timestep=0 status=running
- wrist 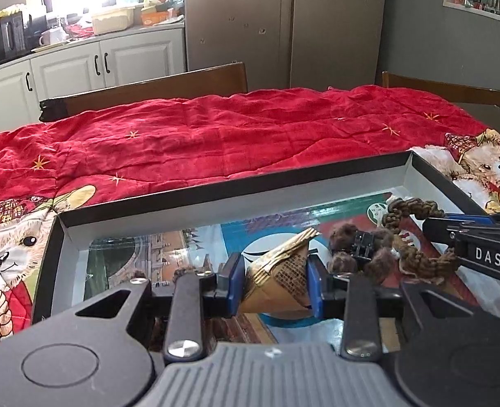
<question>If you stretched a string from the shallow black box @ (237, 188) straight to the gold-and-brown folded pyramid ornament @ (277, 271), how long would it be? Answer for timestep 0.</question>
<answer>around 10.8 centimetres</answer>
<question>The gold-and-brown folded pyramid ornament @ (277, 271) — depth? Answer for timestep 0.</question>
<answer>around 13.5 centimetres</answer>
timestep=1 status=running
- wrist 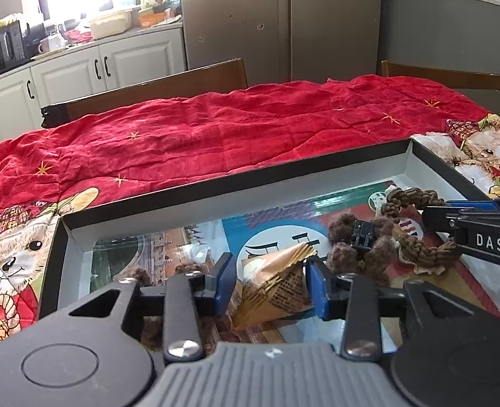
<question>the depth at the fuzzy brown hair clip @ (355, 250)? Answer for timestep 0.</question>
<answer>around 17.6 centimetres</answer>
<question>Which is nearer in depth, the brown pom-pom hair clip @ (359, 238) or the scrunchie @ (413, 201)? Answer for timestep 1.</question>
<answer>the brown pom-pom hair clip</answer>
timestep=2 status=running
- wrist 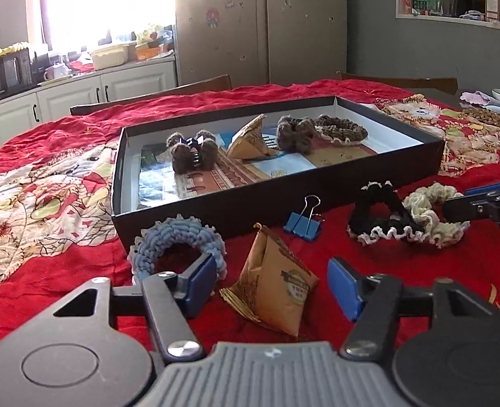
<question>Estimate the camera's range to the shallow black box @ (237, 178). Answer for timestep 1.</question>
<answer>around 23.3 centimetres</answer>
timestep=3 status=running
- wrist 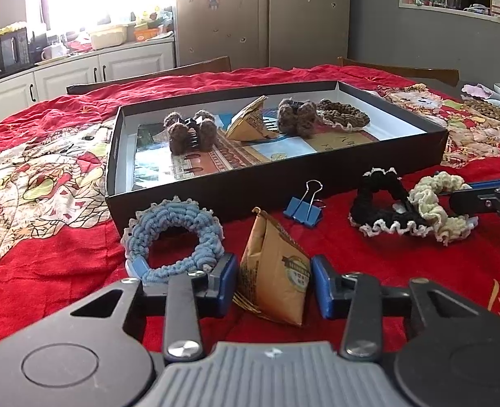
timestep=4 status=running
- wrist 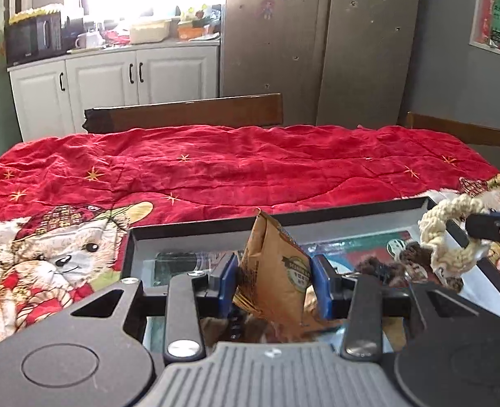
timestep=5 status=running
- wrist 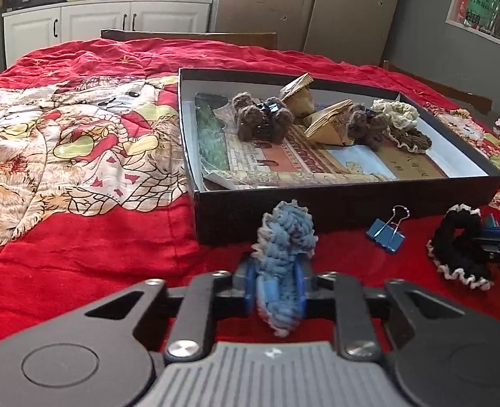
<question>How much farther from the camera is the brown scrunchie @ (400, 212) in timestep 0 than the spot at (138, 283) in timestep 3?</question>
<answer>12.1 centimetres</answer>
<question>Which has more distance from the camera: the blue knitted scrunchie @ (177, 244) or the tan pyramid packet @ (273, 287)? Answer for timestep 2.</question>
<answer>the blue knitted scrunchie</answer>
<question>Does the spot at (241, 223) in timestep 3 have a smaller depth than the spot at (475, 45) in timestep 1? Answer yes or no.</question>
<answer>yes</answer>
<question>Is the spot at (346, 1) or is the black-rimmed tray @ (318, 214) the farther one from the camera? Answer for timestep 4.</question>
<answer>the spot at (346, 1)</answer>
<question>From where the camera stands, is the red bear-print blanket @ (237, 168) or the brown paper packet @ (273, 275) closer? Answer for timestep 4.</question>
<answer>the brown paper packet</answer>
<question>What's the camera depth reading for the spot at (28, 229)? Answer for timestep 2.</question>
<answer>around 25.0 centimetres</answer>
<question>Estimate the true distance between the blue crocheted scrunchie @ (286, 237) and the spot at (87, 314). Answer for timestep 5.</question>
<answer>around 9.4 centimetres</answer>
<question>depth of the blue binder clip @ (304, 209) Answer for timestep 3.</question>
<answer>around 22.0 centimetres</answer>
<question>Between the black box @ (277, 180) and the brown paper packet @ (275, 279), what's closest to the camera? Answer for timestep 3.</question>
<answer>the brown paper packet</answer>
